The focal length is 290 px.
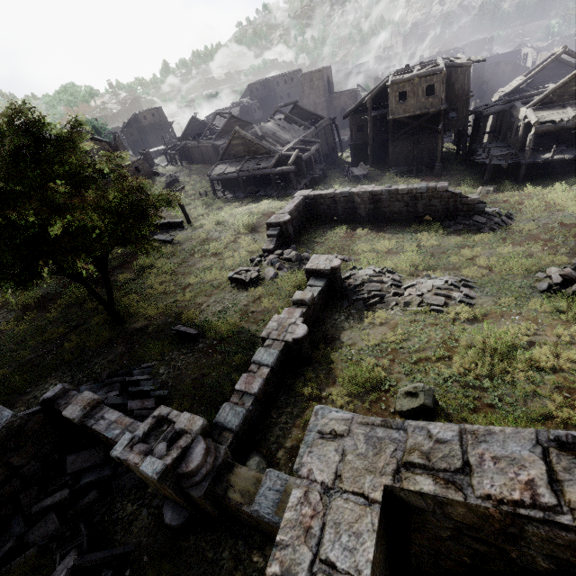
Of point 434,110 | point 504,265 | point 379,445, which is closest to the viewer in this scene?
point 379,445

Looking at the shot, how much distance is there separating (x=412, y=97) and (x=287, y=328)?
92.7ft

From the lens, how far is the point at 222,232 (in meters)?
23.5

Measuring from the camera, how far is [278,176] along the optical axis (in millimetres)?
34406

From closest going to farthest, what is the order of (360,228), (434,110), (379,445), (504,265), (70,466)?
(379,445) → (70,466) → (504,265) → (360,228) → (434,110)

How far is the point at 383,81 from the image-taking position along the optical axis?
29.2 meters

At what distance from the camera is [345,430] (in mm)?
2879

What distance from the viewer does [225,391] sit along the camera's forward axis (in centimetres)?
1040

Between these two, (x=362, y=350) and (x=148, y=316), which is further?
(x=148, y=316)

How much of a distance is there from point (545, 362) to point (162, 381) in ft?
42.0

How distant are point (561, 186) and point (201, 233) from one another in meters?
27.4

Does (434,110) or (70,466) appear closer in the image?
(70,466)

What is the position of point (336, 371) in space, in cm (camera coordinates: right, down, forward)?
(172, 298, 1030)

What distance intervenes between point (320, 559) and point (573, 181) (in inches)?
1178

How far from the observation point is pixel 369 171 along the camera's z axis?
33469 millimetres

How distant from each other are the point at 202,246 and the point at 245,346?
39.9ft

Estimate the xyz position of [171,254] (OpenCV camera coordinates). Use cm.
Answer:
(-859, -249, 2123)

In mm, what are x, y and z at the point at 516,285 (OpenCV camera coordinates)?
(9593, -95, 12109)

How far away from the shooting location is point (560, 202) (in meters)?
19.0

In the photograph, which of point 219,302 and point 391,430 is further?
point 219,302

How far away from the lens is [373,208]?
21.3 m

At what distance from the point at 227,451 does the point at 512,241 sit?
1777 cm

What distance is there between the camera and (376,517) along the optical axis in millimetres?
2160
